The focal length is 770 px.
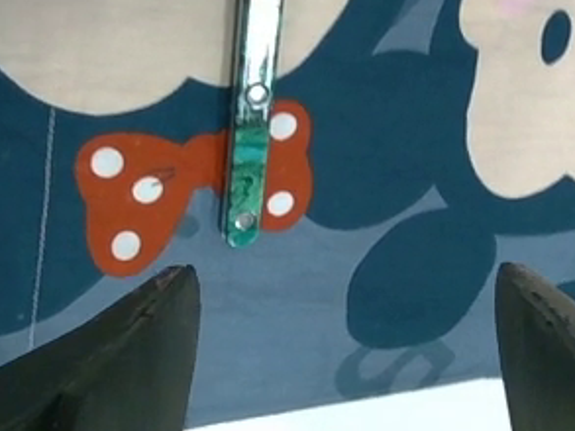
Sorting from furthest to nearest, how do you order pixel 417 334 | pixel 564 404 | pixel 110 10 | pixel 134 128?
pixel 417 334
pixel 134 128
pixel 110 10
pixel 564 404

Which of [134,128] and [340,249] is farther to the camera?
[340,249]

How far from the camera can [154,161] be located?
0.771 ft

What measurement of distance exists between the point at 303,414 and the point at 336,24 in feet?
0.574

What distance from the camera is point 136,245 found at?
0.249 metres

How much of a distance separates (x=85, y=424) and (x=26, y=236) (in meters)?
0.151

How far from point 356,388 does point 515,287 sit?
0.704 ft

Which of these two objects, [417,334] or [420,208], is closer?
[420,208]

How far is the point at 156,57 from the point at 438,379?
214 millimetres

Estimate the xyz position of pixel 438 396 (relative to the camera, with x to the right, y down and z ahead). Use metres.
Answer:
(0.073, 0.087, 0.366)

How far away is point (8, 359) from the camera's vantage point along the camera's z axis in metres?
0.253

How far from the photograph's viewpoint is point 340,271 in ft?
0.963

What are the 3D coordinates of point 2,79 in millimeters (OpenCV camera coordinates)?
(-74, -36, 204)

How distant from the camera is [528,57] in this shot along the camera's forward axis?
0.270 metres

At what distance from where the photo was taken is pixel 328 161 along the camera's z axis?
26.2 centimetres

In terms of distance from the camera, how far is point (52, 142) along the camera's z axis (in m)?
0.218

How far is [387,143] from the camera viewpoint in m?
0.268
